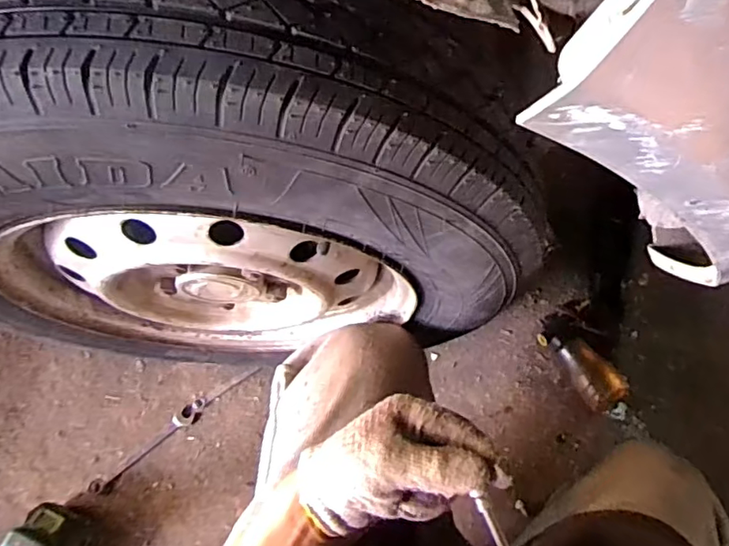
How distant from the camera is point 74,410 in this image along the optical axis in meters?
0.945

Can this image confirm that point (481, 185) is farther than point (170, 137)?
Yes

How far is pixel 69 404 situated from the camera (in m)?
0.959

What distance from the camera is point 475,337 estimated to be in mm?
945

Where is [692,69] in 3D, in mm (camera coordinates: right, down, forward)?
(105, -66, 182)

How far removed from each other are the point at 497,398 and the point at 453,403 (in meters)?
0.069

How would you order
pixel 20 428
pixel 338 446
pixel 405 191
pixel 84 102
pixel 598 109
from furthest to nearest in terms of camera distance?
pixel 20 428, pixel 338 446, pixel 405 191, pixel 84 102, pixel 598 109

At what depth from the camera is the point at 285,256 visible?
1.621ft

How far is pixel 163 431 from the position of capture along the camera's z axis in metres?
0.916

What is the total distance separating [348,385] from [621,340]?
0.554m

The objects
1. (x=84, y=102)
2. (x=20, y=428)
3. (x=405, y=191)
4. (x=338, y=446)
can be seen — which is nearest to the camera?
(x=84, y=102)

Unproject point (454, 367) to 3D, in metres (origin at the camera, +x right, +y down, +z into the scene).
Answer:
(0.146, 0.152, 0.933)

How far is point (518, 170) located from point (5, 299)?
498 millimetres

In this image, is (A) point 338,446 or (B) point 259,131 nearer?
(B) point 259,131

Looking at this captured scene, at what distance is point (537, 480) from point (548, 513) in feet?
0.789

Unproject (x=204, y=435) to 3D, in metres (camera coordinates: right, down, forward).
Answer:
(-0.248, 0.252, 0.915)

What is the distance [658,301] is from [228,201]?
2.670 ft

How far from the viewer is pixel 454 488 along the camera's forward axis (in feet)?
1.213

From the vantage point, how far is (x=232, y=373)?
37.17 inches

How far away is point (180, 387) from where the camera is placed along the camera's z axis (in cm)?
94.4

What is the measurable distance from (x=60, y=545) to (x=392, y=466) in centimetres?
63.9

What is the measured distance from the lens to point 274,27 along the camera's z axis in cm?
31.3

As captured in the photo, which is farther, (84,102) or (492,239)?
(492,239)
